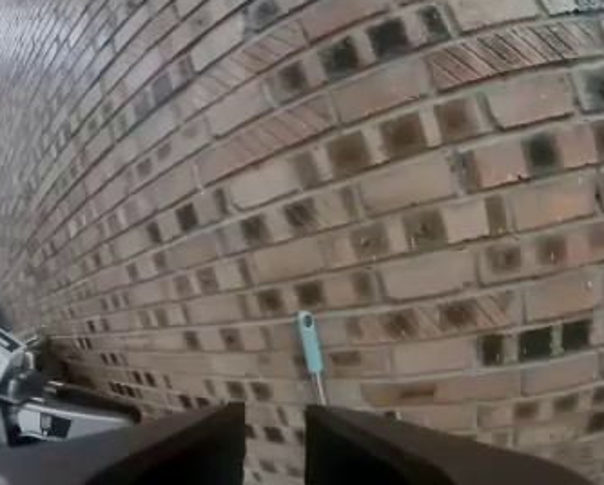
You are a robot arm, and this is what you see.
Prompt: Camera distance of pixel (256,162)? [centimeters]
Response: 40.3

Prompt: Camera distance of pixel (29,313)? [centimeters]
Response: 103.8

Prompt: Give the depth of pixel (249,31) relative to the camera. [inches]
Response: 14.3

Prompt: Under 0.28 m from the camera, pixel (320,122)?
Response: no

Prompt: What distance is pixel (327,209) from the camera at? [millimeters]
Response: 378

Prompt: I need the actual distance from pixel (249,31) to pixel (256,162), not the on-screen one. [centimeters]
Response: 20.6

